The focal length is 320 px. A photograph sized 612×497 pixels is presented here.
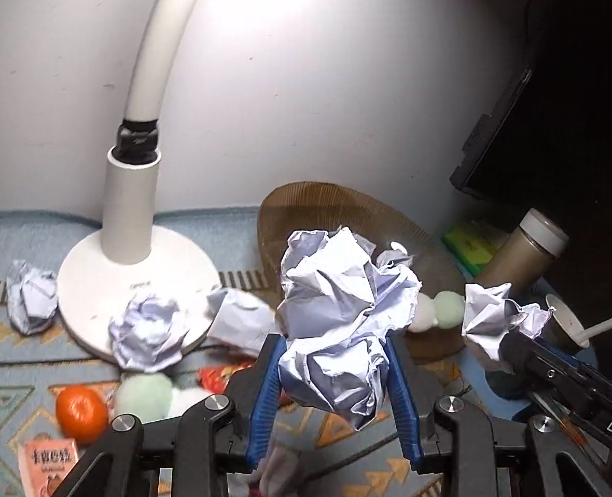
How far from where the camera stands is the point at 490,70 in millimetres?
387

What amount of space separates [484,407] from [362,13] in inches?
18.78

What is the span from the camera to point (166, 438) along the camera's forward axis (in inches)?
2.58

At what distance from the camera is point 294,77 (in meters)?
0.302

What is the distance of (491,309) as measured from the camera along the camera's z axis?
0.174 metres

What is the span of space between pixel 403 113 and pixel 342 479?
42.4cm

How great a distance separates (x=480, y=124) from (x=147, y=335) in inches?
17.68

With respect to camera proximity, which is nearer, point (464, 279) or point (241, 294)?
point (241, 294)

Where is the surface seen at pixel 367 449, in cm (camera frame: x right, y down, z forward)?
(5.0, 17.2, 23.0)

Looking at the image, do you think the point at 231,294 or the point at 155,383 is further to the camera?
the point at 231,294

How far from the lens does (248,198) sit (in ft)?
1.266

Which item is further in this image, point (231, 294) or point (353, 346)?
point (231, 294)

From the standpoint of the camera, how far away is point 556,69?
261mm

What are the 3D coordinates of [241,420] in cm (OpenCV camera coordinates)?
(-1.7, 4.3, 7.1)

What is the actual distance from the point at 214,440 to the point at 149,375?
151mm

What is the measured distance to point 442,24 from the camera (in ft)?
1.007

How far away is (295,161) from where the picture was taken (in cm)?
37.8

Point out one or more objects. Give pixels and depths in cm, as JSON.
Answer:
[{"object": "woven basket", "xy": [336, 210], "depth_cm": 44.7}, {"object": "crumpled paper ball", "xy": [336, 314], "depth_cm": 11.0}]
